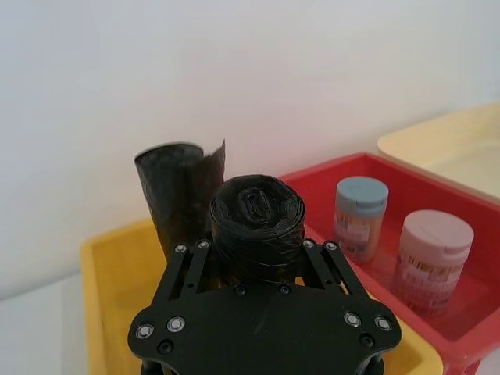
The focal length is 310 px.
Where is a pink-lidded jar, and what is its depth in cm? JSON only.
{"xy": [436, 237], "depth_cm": 23.7}
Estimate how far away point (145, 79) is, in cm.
31.7
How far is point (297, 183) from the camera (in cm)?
37.9
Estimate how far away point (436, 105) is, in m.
0.571
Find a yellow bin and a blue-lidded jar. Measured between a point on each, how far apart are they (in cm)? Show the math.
Yellow bin: pixel (122, 261), depth ≈ 30.8 cm
Blue-lidded jar: pixel (362, 195), depth ≈ 29.9 cm
Offset across the image ≈ 24.6 cm
Depth offset = 30.8 - 29.9 = 0.9 cm
Straight-line distance = √(offset across the image² + depth offset²) = √(24.6² + 0.9²) = 24.6 cm
